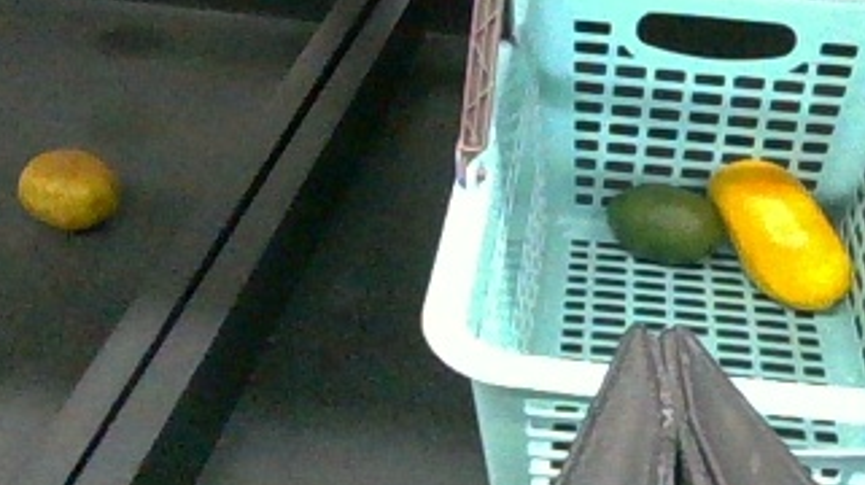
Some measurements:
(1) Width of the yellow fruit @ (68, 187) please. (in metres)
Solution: ~0.068 m.
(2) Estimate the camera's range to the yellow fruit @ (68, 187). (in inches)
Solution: ~29.7 in.
